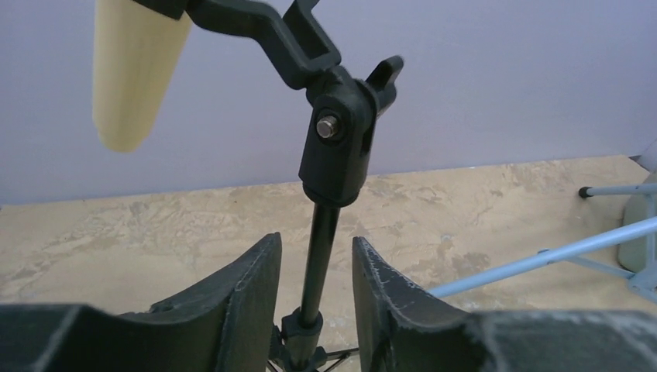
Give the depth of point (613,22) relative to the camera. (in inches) approx. 19.0 inches
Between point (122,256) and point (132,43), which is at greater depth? point (122,256)
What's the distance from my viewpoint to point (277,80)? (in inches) approx. 16.0 inches
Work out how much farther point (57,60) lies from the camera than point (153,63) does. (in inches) approx. 7.1 inches
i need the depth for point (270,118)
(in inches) approx. 17.2 inches
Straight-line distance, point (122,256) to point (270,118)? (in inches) approx. 9.4 inches
